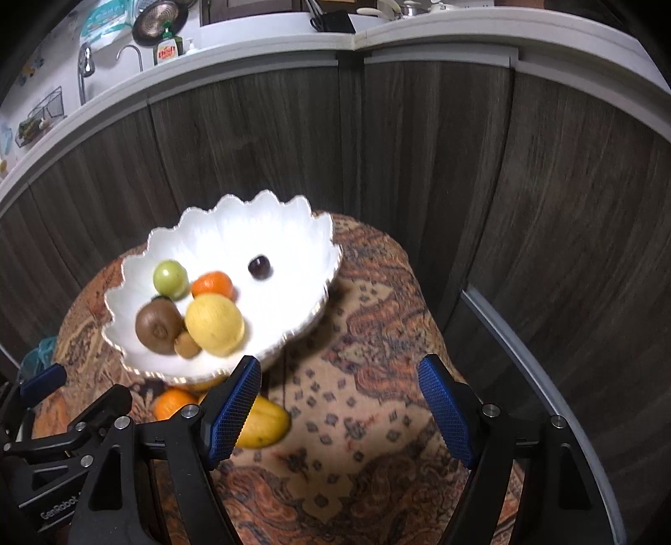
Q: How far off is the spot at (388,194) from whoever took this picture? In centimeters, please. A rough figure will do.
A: 50cm
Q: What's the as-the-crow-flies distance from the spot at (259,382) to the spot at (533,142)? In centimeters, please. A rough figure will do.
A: 31cm
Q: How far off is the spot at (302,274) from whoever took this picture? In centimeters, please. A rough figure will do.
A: 29cm
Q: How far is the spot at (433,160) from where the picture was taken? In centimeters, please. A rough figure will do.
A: 34cm
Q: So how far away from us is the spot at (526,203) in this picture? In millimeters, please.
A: 219mm
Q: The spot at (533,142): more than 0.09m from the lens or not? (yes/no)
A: yes
